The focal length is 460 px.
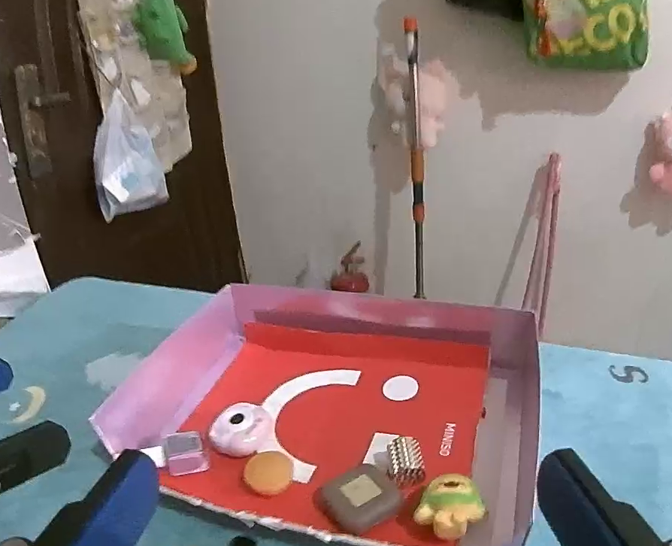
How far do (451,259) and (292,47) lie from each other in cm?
83.1

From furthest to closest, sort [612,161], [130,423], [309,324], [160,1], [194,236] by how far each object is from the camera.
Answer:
[194,236]
[612,161]
[160,1]
[309,324]
[130,423]

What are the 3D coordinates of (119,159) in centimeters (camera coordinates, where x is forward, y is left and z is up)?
(99.3, 51.2, 27.9)

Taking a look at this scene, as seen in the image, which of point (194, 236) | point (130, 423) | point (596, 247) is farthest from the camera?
point (194, 236)

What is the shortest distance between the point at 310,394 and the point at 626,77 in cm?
118.5

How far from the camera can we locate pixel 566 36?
2.900 feet

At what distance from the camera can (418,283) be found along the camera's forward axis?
132.0 centimetres

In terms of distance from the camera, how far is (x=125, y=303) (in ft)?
2.025

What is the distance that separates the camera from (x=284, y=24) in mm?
1270

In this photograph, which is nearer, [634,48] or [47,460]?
[47,460]

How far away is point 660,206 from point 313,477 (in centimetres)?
128.3

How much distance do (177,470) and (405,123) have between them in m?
1.077

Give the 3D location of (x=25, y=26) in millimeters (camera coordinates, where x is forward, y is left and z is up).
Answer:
(735, 675, 561)

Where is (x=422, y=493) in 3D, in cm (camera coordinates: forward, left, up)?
(27.6, -5.7, -14.5)

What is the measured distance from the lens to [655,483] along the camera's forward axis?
0.878 feet

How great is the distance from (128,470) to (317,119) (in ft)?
4.578

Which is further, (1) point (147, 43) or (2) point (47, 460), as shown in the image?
(1) point (147, 43)

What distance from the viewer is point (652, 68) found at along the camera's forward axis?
942 mm

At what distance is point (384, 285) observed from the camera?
1.568 m

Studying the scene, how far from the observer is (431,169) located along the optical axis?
132.6cm

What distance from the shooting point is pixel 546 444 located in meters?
0.328

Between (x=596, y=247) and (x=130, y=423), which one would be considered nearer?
(x=130, y=423)

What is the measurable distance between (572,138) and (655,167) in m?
0.247
